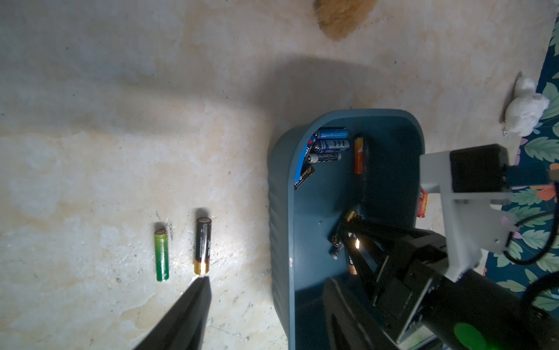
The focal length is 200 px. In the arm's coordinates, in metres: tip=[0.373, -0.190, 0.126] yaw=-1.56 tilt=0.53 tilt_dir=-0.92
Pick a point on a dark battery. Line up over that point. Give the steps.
Dark battery: pixel (202, 221)
Spot straight below the gripper: (224, 212)
Offset right in the image ≈ -0.021 m
Offset up in the image ≈ -0.002 m
Image right, in the arm's axes = (cos(yaw), sin(yaw)) = (cos(-1.56), sin(-1.56)) = (0.011, -1.000)
Image up, in the arm's axes = (-sin(yaw), cos(yaw)) = (1.000, 0.011)
Move = offset right × image right + offset up × image up = -0.021 × (0.011, -1.000) + (-0.002) × (1.000, 0.011) = (-0.002, 0.021) m
Goal = tip + move = (0.373, -0.190) + (-0.002, 0.021) = (0.371, -0.169) m
Distance to move = √((-0.002)² + 0.021²) = 0.021 m
Lined up before the move (within 0.02 m)? 0.021 ≥ 0.02, so no
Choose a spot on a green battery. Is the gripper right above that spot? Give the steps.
Green battery: pixel (162, 252)
Spot straight below the gripper: (224, 212)
Offset right in the image ≈ -0.055 m
Offset up in the image ≈ -0.023 m
Image right, in the arm's axes = (cos(yaw), sin(yaw)) = (cos(-1.56), sin(-1.56)) = (0.011, -1.000)
Image up, in the arm's axes = (-sin(yaw), cos(yaw)) = (1.000, 0.011)
Move = offset right × image right + offset up × image up = -0.055 × (0.011, -1.000) + (-0.023) × (1.000, 0.011) = (-0.024, 0.055) m
Goal = tip + move = (0.373, -0.190) + (-0.024, 0.055) = (0.349, -0.135) m
Distance to move = √((-0.024)² + 0.055²) = 0.060 m
Lined up (within 0.02 m)? 0.060 ≥ 0.02, so no
